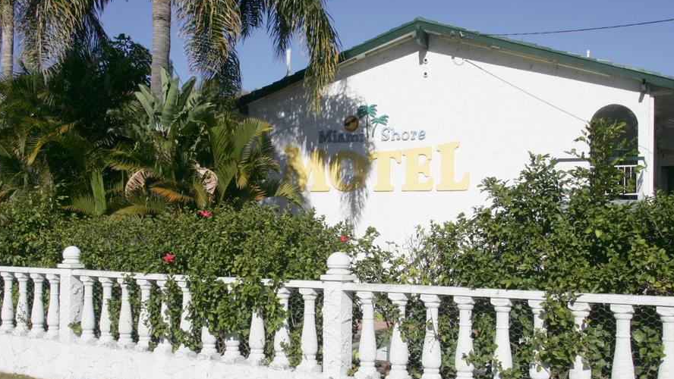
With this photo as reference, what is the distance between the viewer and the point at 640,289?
496 cm

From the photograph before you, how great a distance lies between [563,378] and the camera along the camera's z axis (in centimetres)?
504

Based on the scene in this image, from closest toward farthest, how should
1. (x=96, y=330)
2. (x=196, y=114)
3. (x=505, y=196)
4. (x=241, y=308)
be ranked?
(x=505, y=196), (x=241, y=308), (x=96, y=330), (x=196, y=114)

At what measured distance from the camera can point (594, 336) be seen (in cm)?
486

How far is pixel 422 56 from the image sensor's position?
11697 mm

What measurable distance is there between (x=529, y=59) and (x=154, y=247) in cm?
672

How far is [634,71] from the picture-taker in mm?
9830

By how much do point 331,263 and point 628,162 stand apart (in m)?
6.96

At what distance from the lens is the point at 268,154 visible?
12.5 meters

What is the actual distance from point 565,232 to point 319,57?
22.4 ft

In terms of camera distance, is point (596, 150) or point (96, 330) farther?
point (96, 330)

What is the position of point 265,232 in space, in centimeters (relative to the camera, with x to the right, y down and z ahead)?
(-69, 41, 646)

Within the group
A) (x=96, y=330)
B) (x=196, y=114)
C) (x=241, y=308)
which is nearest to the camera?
(x=241, y=308)

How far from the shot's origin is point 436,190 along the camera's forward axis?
11.5 meters

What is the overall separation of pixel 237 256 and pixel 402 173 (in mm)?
5947

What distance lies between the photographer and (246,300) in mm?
6311

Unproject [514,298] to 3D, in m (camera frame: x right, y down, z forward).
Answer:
(1.33, 0.82, 5.09)

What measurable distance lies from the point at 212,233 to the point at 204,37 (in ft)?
16.3

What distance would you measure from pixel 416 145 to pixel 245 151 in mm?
2979

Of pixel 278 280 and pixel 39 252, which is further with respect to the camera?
pixel 39 252

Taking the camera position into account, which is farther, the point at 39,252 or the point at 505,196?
the point at 39,252

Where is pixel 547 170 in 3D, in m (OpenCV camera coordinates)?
(1.67, -0.15, 5.40)

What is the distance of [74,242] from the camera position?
26.6ft
